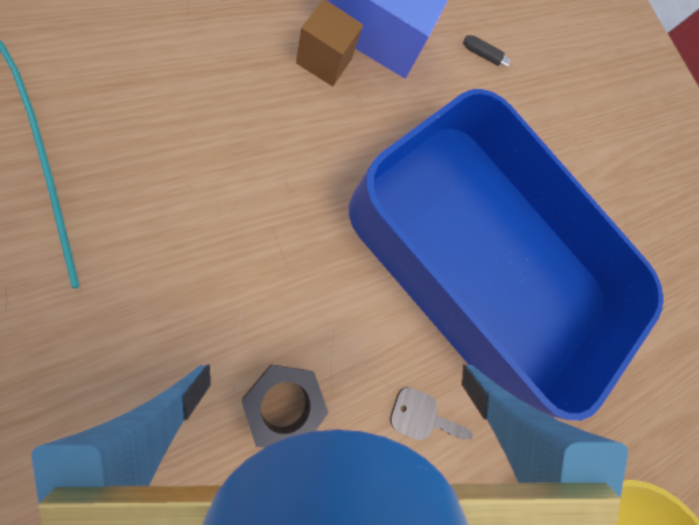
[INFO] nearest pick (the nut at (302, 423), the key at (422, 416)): The nut
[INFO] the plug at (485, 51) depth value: 29.8 cm
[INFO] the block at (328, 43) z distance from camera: 23.3 cm
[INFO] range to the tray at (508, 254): 26.2 cm
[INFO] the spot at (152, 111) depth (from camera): 22.6 cm
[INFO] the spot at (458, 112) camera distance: 25.5 cm
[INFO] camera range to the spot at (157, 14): 24.2 cm
